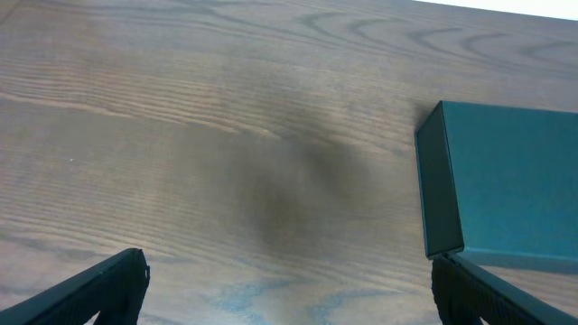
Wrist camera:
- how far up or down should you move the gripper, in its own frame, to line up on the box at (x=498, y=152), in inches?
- Go 2.4 in down.
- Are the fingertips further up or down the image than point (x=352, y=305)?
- In the image, the fingertips appear further up.
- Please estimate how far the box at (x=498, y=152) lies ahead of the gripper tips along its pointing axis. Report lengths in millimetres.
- 229 mm along the approach axis.
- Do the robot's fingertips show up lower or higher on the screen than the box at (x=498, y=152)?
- The robot's fingertips are lower in the picture.
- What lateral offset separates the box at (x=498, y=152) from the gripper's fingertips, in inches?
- 9.2 in to the right or so.
